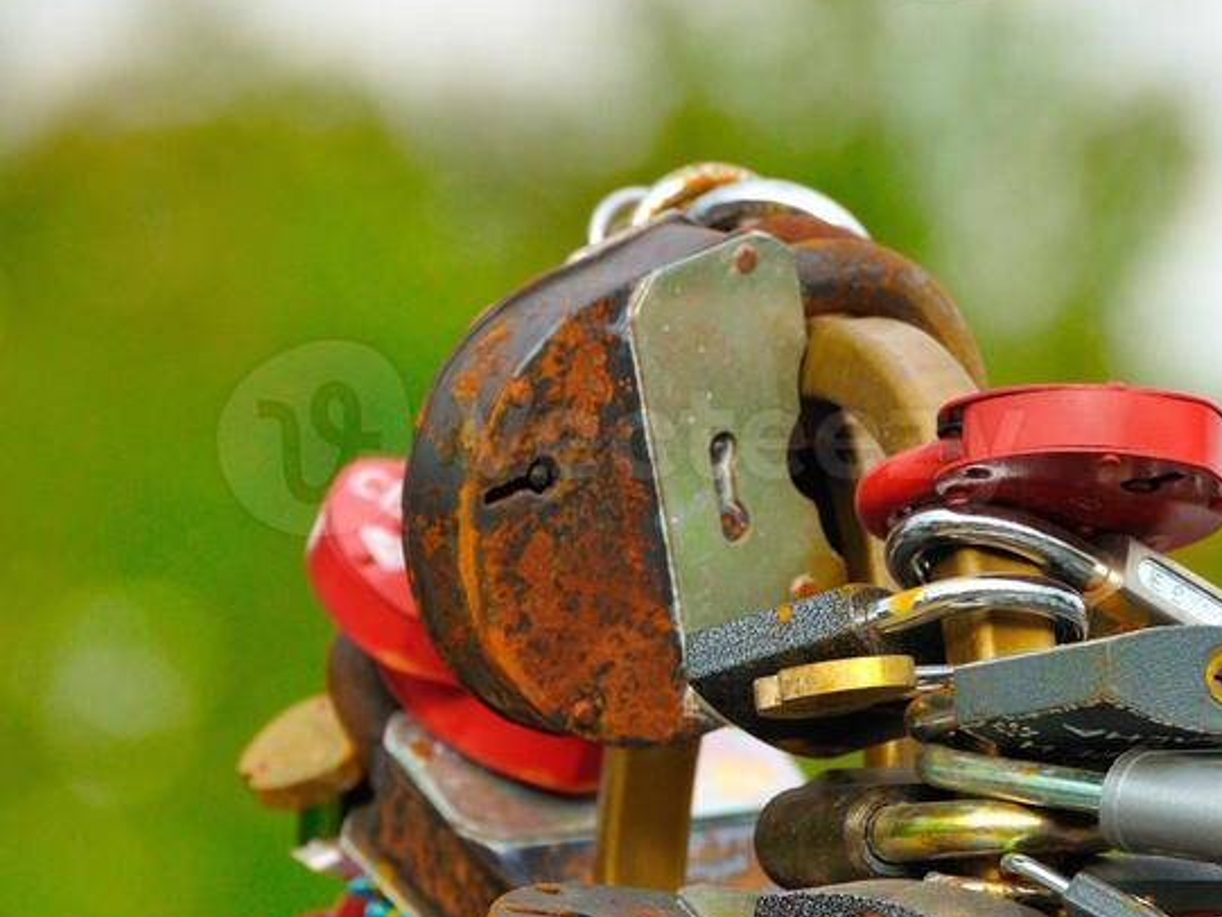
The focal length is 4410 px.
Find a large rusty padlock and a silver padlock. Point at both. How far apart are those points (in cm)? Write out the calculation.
Large rusty padlock: at (635, 464), depth ≈ 90.8 cm
Silver padlock: at (1205, 805), depth ≈ 76.8 cm
Gap across the image ≈ 12.8 cm
Depth gap = 90.8 - 76.8 = 14.0 cm
Distance = √(gap across the image² + depth gap²) = √(12.8² + 14.0²) = 19.0 cm
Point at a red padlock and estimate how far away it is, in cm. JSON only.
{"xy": [1069, 461], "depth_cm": 81.9}
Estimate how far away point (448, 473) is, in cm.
89.9
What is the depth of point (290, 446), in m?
1.214
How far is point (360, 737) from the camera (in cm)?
107.3
